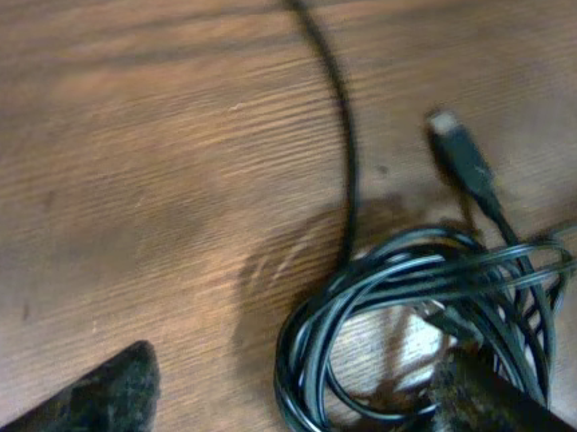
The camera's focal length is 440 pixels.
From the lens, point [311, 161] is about 148 millimetres away.
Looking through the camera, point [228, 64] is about 139 millimetres away.
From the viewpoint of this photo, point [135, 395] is 83 millimetres away.
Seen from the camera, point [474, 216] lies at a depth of 163 millimetres.
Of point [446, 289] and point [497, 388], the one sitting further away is point [446, 289].
